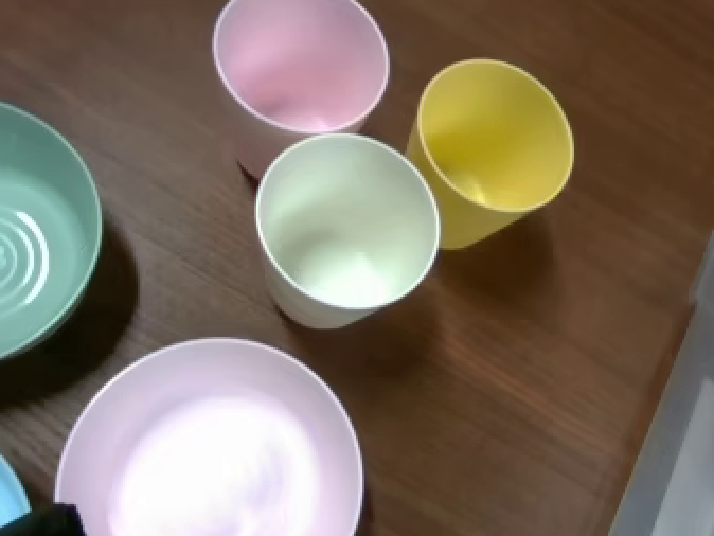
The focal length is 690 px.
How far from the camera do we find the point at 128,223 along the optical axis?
35.3 cm

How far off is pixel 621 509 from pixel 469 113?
0.733ft

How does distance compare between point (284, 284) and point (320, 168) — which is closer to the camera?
point (284, 284)

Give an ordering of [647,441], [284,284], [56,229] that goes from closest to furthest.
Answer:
[284,284]
[56,229]
[647,441]

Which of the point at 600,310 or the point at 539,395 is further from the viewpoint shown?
the point at 600,310

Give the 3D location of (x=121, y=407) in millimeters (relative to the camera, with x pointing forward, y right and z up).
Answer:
(297, -98, -59)

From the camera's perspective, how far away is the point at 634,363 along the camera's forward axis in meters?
0.38

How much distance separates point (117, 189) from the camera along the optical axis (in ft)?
1.17

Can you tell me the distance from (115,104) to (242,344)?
158 mm

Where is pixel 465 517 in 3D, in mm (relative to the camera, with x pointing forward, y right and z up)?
(335, 54, -125)

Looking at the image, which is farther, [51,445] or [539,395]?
[539,395]

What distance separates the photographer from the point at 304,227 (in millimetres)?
356

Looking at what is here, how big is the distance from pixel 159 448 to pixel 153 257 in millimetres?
93

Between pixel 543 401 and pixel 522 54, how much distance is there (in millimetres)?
221

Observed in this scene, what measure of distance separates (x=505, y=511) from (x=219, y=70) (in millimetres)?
248

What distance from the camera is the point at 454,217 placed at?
32.3 cm

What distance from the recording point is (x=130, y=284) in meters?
0.34

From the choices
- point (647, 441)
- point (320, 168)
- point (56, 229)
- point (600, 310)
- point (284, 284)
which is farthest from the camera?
point (600, 310)

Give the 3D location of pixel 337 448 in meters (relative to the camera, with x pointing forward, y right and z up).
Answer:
(0.300, -0.008, -0.079)

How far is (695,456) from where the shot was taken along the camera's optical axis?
31.0 cm

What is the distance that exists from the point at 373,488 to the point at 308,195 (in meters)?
0.14

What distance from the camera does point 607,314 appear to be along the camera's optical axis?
0.39m

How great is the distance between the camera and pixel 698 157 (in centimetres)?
43.8
